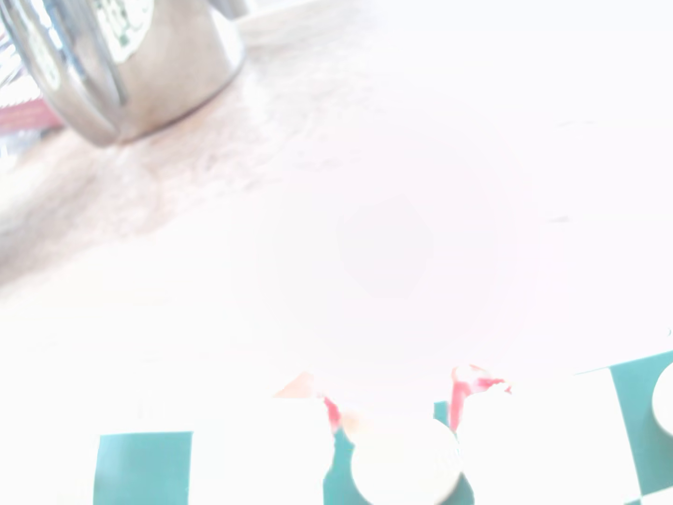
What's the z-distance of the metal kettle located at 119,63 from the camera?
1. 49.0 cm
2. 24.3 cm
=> 2. 24.3 cm
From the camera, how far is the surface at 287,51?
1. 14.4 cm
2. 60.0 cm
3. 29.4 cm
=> 3. 29.4 cm
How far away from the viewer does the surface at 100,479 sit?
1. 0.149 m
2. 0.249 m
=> 1. 0.149 m
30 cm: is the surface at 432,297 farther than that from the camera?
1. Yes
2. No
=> 2. No
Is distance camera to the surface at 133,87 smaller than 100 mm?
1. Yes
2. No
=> 2. No
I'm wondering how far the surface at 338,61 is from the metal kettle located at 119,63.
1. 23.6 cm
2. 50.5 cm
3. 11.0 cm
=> 3. 11.0 cm
